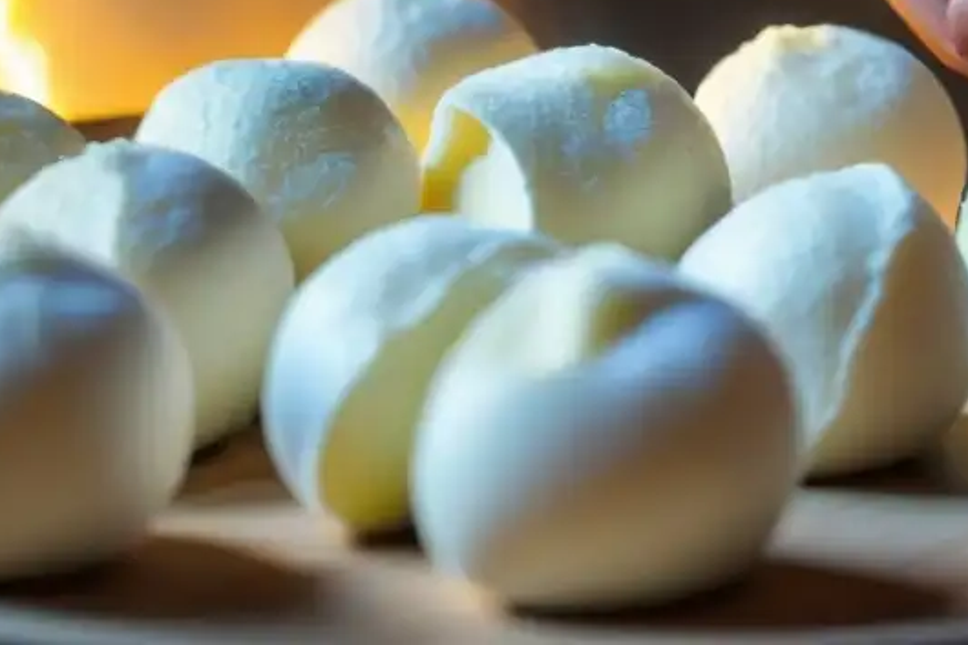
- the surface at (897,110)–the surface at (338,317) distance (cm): 22.2
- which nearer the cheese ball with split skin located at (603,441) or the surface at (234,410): cheese ball with split skin located at (603,441)
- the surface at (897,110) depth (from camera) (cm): 101.5
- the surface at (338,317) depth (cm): 84.5
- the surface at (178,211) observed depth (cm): 89.0
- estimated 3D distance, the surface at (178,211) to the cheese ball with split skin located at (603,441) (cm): 15.3
